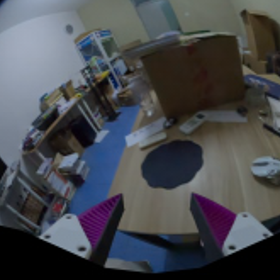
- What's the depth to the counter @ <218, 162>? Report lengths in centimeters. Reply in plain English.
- The camera sees the counter @ <218, 162> at a depth of 40.2 centimeters.
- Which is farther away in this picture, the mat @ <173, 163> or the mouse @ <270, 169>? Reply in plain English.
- Of the mat @ <173, 163> and the mouse @ <270, 169>, the one with the larger depth is the mat.
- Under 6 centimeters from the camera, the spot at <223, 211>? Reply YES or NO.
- NO.
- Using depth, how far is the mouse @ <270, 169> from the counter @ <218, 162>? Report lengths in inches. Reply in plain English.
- Taking depth into account, the mouse @ <270, 169> and the counter @ <218, 162> are 6.7 inches apart.
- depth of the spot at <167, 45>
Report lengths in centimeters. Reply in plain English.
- The spot at <167, 45> lies at roughly 48.5 centimeters from the camera.
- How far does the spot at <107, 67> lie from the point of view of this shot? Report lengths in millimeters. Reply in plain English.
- The spot at <107, 67> appears at a camera distance of 3056 millimeters.
